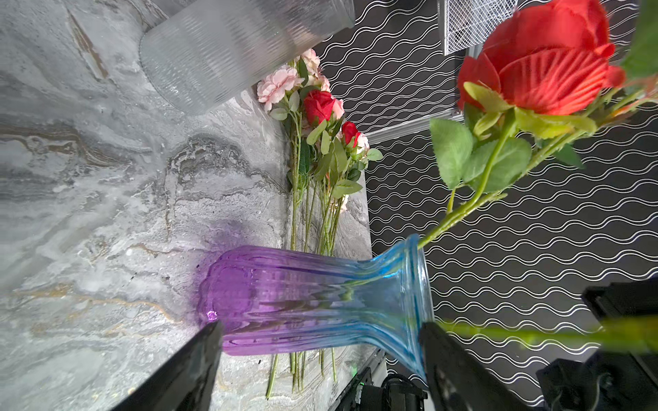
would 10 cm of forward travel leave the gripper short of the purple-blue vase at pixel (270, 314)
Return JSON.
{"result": false}
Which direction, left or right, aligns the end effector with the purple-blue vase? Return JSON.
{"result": "left"}
